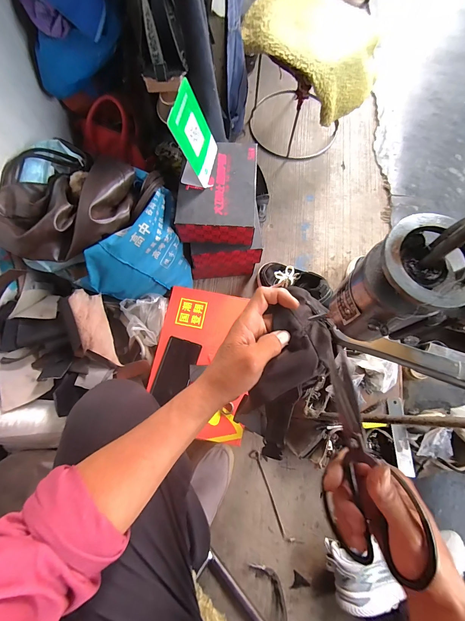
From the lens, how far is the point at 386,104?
93.2cm

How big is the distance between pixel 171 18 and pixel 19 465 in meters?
0.778

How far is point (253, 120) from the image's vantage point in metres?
0.940

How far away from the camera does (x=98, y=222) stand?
0.549 meters

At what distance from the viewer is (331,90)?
67.9cm

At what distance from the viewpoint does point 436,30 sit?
961mm

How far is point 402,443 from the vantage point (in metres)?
0.645

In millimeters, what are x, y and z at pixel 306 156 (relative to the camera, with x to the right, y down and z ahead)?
(230, -481, 911)

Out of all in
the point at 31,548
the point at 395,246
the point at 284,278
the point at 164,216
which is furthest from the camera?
the point at 284,278

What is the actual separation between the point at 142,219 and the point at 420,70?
1067 mm

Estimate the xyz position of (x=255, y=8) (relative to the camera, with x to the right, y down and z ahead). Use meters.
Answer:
(0.054, -0.707, 0.685)

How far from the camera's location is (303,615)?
0.594 meters

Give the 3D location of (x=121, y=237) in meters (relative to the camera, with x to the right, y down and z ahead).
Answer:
(-0.217, -0.142, 0.569)

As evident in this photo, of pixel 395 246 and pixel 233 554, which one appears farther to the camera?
pixel 233 554

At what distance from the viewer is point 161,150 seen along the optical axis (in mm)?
844

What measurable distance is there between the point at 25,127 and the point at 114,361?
538 mm

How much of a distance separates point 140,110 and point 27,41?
9.35 inches

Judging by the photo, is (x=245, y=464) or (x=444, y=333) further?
(x=245, y=464)

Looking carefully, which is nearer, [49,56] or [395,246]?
[395,246]

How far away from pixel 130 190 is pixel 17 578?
1.980 feet

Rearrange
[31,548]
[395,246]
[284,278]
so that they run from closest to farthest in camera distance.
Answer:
[395,246]
[31,548]
[284,278]

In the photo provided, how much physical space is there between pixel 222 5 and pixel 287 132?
0.416m

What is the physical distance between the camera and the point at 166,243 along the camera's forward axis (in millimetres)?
630
